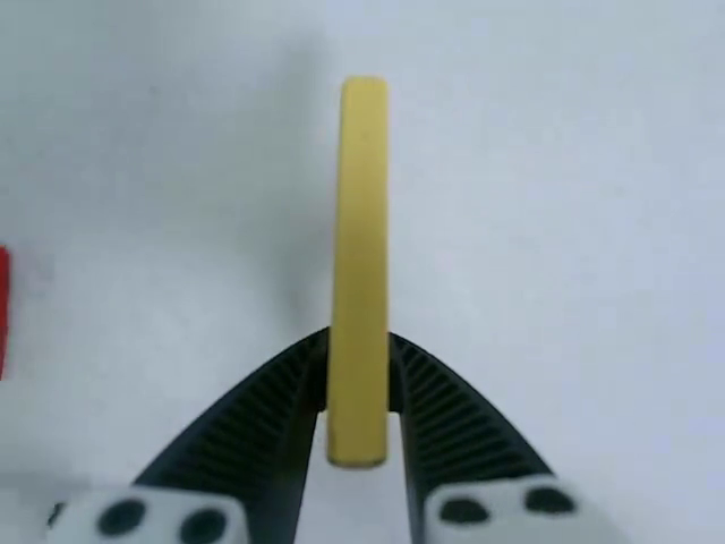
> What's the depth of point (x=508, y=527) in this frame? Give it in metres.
0.071 metres.
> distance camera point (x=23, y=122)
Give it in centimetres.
14.5 centimetres.
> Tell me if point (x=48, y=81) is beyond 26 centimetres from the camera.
No.
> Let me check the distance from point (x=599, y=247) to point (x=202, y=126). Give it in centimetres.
12.4 centimetres.
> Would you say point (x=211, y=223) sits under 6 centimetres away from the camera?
No.
